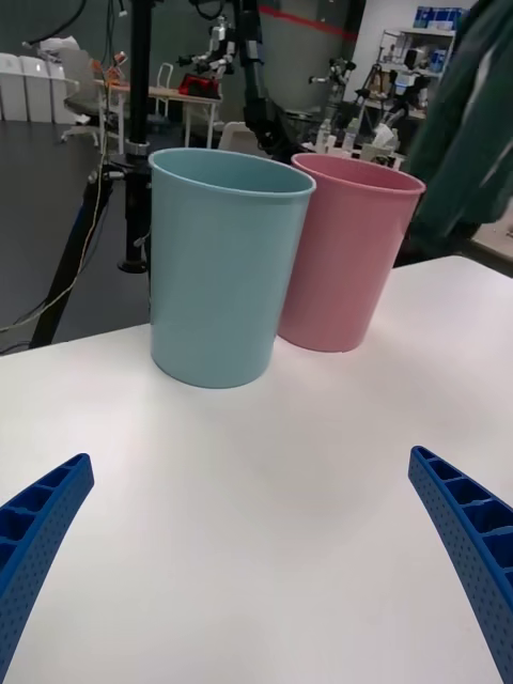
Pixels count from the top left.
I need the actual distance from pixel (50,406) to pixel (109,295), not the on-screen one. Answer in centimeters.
About 203.0 cm.
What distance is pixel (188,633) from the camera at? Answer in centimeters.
About 26.8 cm.
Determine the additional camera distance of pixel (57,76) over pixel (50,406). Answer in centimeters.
About 487.5 cm.
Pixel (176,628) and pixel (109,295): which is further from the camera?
Pixel (109,295).
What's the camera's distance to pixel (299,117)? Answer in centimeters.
About 454.5 cm.
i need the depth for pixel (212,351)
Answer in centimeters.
About 44.4 cm.
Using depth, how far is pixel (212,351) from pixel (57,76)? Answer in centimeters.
About 641.8 cm.
